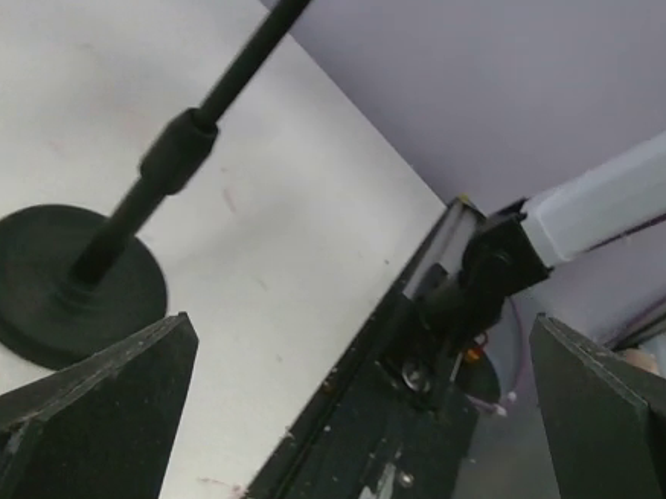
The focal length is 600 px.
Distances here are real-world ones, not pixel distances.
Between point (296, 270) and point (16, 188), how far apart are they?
0.22 metres

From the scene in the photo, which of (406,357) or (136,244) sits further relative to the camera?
(406,357)

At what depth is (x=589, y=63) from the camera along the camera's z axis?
71.4cm

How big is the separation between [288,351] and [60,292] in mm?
167

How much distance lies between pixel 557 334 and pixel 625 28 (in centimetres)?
69.6

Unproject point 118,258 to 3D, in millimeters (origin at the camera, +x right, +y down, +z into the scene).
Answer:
(-121, 5, 349)

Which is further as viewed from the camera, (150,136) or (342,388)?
(150,136)

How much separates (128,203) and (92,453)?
0.741 ft

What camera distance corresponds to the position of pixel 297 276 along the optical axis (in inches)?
20.08

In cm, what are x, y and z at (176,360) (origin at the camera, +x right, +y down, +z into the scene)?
(-3.6, 2.6, 14.1)

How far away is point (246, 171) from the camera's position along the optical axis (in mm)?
550

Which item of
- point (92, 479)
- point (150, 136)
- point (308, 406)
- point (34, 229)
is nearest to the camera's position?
point (92, 479)

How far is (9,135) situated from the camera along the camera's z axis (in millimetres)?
404

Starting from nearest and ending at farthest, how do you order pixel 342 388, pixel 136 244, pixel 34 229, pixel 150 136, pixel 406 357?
pixel 34 229
pixel 136 244
pixel 342 388
pixel 150 136
pixel 406 357

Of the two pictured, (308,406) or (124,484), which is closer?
(124,484)

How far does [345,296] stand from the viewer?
1.752ft

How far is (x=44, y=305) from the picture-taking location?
1.091ft

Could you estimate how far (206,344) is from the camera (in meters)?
0.41

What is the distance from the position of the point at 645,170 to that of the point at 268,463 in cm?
34.4

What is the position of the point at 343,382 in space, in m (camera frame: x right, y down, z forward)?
(0.009, 0.104, 0.469)

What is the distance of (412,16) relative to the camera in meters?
0.77

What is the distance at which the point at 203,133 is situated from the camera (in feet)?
0.93

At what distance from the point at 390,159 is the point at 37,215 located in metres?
0.49
